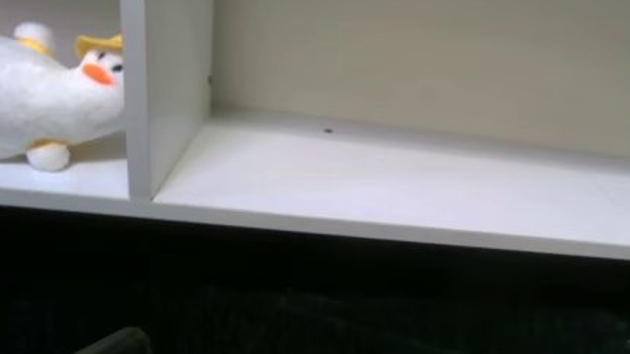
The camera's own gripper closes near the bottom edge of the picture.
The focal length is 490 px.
### What is the depth value of the white duck at [17, 105]?
1) 45.4 cm 2) 29.2 cm 3) 109.5 cm 4) 70.5 cm
2

### how far sideways is the white duck at [17, 105] from the tool tip
1) right: 22.7 cm 2) left: 22.7 cm
2

